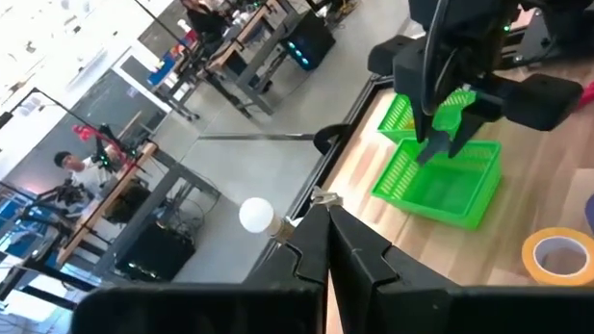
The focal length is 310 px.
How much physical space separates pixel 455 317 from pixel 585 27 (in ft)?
1.96

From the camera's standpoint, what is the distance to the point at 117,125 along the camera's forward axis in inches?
144.87

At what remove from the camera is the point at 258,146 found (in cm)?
348.7

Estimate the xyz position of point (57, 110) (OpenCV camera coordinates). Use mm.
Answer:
(-2588, -613, 3321)

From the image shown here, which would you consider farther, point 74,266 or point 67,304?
point 67,304

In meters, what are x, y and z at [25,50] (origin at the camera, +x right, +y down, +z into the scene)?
(-2.883, -1.237, 3.269)

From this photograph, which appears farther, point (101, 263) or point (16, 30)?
point (16, 30)

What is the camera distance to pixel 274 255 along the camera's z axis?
0.07 metres

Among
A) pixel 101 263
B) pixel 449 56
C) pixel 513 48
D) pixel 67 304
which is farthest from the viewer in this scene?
pixel 67 304

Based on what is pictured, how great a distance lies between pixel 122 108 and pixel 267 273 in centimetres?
426.3

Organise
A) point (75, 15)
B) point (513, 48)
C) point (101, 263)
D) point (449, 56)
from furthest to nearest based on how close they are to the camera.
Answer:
1. point (75, 15)
2. point (101, 263)
3. point (513, 48)
4. point (449, 56)

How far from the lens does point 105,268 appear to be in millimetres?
2725

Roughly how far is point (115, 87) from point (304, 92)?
2.25 meters

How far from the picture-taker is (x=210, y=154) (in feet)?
13.78

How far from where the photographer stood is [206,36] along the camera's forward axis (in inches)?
141.86

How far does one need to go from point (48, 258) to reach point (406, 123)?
11.521ft

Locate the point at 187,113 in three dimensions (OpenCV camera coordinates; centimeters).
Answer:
(-146.3, -71.8, 414.4)

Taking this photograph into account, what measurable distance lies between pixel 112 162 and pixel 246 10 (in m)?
2.26

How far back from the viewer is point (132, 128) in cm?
376.1

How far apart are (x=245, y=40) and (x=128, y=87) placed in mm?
1516

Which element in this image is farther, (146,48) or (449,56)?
(146,48)

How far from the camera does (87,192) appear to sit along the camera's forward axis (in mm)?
3052

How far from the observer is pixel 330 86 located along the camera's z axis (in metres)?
3.20
